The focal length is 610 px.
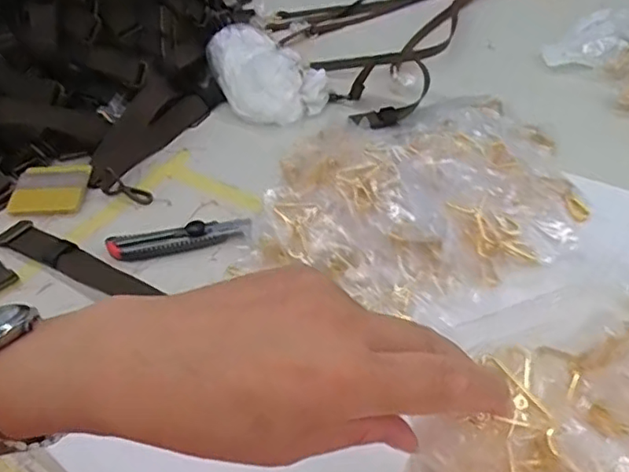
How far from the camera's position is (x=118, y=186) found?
2.469ft

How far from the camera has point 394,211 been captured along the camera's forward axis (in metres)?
0.601

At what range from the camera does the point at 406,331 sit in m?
0.263

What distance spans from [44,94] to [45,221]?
6.95 inches

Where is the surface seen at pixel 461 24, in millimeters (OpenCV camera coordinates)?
(245, -351, 1008)

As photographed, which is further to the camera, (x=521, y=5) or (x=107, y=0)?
(x=521, y=5)

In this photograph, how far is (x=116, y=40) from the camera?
846mm

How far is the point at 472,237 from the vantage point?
1.992 feet

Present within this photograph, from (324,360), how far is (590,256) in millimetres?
468

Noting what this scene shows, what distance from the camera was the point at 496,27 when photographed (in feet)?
3.221

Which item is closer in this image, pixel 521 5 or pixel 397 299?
pixel 397 299

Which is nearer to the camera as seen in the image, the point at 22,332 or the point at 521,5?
the point at 22,332

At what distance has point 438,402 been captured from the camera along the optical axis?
245 mm

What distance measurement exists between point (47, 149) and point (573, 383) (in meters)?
0.716

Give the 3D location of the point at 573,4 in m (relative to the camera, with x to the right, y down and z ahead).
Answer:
(0.443, -0.396, 1.036)

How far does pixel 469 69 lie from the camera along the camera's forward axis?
36.45 inches

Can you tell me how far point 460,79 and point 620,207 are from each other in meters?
0.342

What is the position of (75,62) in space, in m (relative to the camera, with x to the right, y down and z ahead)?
(-0.323, -0.235, 0.821)

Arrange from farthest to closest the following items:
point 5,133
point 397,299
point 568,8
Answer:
1. point 568,8
2. point 5,133
3. point 397,299

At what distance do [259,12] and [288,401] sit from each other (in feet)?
3.256

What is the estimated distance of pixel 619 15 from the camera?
93.0cm

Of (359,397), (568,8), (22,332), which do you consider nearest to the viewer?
(359,397)

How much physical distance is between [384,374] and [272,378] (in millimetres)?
44
